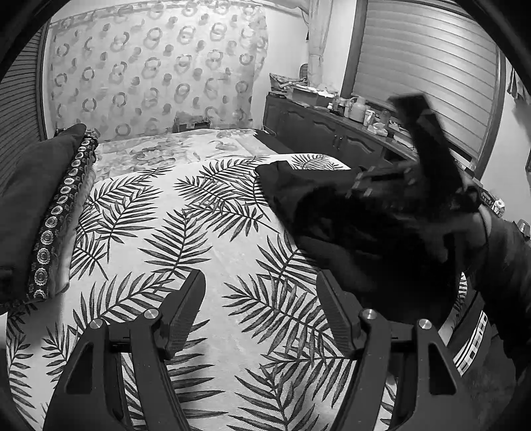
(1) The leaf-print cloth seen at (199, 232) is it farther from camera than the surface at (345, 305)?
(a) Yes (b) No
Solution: a
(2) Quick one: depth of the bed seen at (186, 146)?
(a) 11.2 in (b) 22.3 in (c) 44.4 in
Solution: c
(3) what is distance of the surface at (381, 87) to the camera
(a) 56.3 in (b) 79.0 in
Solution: a
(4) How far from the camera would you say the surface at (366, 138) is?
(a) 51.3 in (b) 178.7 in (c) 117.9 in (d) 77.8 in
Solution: a
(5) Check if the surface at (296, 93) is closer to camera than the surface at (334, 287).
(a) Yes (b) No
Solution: b
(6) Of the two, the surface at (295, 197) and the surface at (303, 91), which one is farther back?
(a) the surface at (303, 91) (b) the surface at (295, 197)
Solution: a
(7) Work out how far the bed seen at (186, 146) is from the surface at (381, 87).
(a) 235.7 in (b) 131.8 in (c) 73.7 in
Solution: c
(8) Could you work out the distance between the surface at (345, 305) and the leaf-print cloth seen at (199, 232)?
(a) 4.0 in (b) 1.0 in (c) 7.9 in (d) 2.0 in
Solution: c
